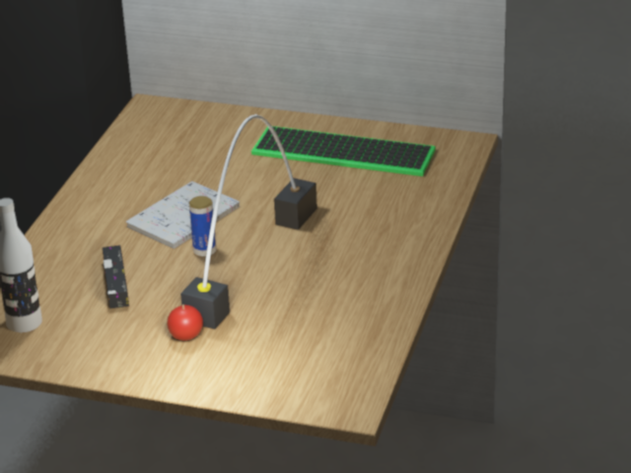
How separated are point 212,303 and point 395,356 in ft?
1.31

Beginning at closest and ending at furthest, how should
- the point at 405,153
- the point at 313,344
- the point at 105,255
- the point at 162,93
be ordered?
the point at 313,344 < the point at 105,255 < the point at 405,153 < the point at 162,93

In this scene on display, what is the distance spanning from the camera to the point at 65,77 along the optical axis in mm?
4708

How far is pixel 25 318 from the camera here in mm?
3605

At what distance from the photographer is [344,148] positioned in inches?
164.94

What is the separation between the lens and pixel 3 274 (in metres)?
3.55

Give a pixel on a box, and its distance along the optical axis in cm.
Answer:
(115, 277), 371.1 cm

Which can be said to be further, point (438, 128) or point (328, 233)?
point (438, 128)

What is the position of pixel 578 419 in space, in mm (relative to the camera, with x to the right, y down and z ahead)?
(731, 509, 4761)

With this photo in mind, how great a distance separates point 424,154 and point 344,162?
19.5cm

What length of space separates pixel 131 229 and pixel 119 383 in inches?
22.74

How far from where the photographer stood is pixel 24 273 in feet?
11.64

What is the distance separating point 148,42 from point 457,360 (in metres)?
1.20

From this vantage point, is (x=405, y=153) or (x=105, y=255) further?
(x=405, y=153)

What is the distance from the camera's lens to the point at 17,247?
11.550 feet

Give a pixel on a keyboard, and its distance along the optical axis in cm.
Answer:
(346, 151), 417.8 cm

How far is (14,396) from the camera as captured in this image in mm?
4934

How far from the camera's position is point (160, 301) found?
12.143ft

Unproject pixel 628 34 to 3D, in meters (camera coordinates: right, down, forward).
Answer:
(1.229, -0.792, 6.723)
